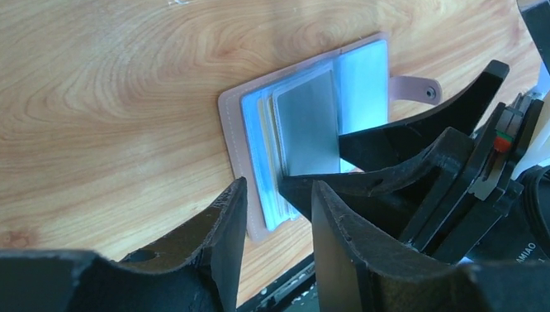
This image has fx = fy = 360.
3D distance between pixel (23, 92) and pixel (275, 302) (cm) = 23.0
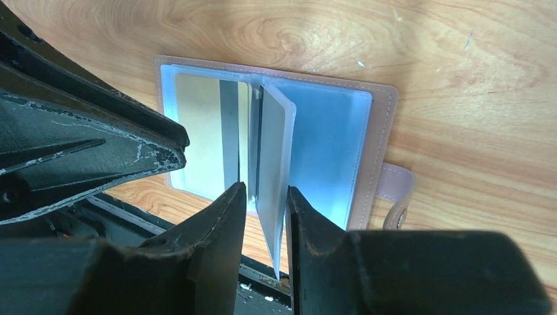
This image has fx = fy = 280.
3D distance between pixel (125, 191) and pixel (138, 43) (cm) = 14.5
